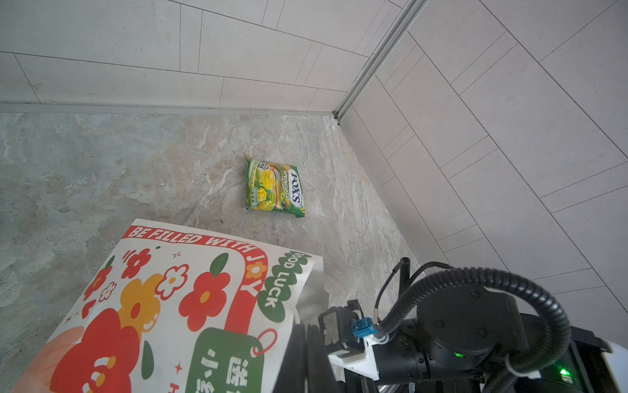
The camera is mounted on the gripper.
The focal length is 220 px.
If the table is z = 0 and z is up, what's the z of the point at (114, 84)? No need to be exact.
3 centimetres
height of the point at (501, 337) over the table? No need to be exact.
34 centimetres
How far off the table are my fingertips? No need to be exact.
33 centimetres
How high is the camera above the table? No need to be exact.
43 centimetres
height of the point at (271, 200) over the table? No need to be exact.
3 centimetres
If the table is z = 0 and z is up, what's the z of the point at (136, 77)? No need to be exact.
5 centimetres
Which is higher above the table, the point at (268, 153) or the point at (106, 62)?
the point at (106, 62)
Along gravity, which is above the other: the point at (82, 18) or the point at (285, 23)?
the point at (285, 23)
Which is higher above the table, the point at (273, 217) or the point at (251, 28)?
the point at (251, 28)
